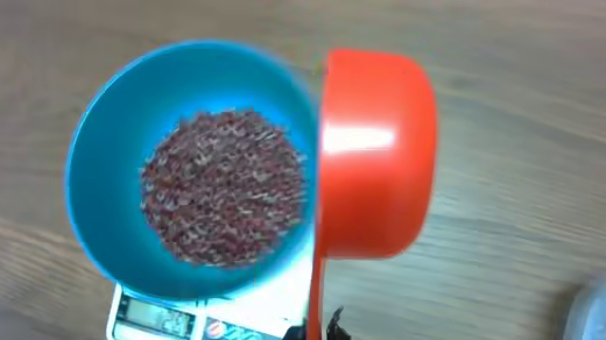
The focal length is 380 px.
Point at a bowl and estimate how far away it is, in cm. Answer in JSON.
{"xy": [213, 76], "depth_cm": 26.9}
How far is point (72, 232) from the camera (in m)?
0.34
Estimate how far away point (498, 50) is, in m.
0.34
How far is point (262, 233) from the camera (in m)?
0.27
